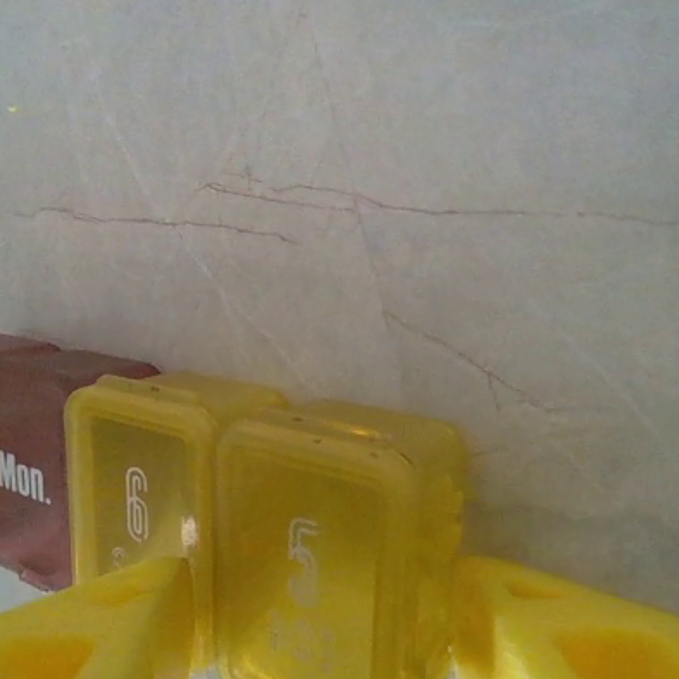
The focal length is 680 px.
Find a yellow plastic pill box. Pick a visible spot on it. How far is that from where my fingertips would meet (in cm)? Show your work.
Where the fingertips would meet: at (319, 593), depth: about 9.3 cm
Yellow plastic pill box: at (338, 492), depth: about 7.9 cm
Ahead = object depth - fingertip depth = 7.9 - 9.3 = -1.4 cm
Right of the fingertips: about 0.2 cm
Down from the fingertips: about -1.7 cm
Distance = sqrt(ahead^2 + right^2 + down^2) = sqrt((-1.4)^2 + 0.2^2 + (-1.7)^2) = 2.2 cm
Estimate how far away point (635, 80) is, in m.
0.078
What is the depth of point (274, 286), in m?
0.110
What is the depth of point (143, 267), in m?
0.126
